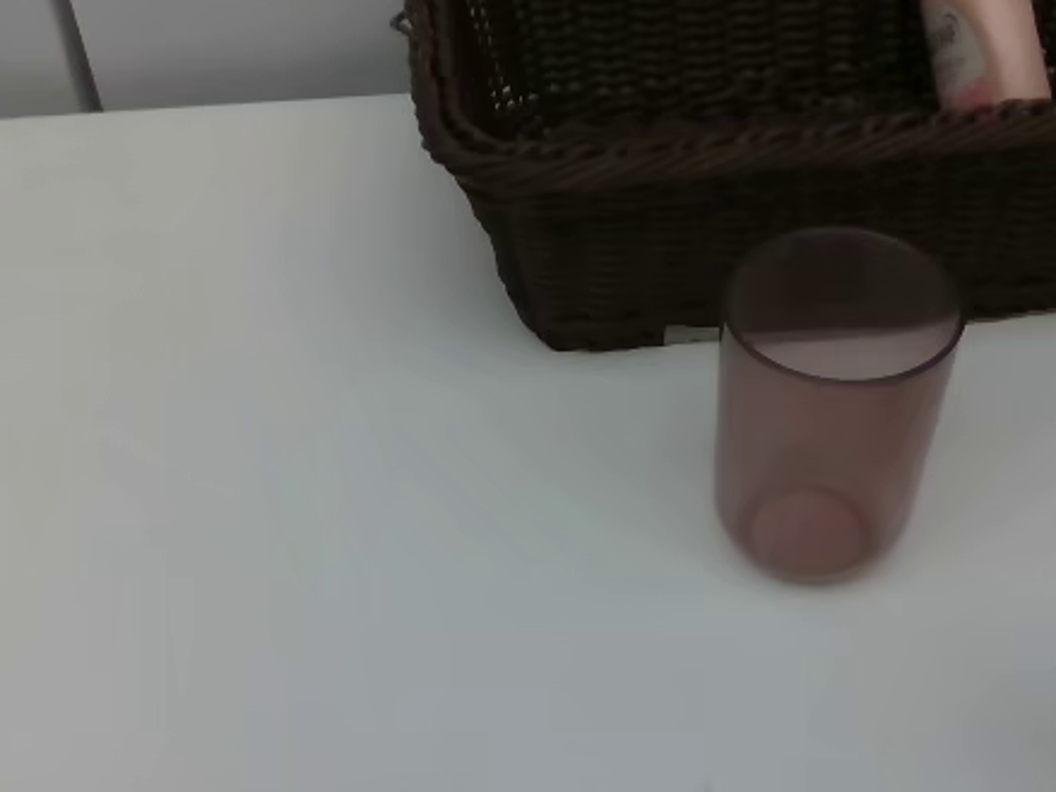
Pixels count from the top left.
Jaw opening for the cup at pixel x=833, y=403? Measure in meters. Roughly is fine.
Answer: About 0.06 meters.
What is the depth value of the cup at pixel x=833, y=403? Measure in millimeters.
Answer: About 398 millimeters.
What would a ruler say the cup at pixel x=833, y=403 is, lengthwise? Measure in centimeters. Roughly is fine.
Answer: About 12 centimeters.
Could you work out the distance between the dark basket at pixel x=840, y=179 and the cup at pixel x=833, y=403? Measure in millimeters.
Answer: About 124 millimeters.
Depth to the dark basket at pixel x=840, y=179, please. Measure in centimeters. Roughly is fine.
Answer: About 49 centimeters.
